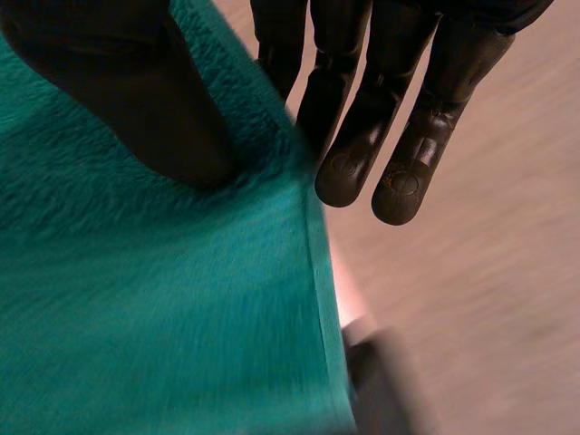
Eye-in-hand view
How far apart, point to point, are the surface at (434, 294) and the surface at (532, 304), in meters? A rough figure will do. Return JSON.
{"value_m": 0.13}
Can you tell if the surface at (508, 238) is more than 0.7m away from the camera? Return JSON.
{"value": false}
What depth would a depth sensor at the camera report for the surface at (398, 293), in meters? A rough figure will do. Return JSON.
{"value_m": 0.54}
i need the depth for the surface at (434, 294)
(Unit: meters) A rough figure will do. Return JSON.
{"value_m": 0.52}
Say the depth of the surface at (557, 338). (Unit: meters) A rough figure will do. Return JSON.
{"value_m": 0.50}
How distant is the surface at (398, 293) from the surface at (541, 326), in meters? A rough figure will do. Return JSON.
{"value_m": 0.20}
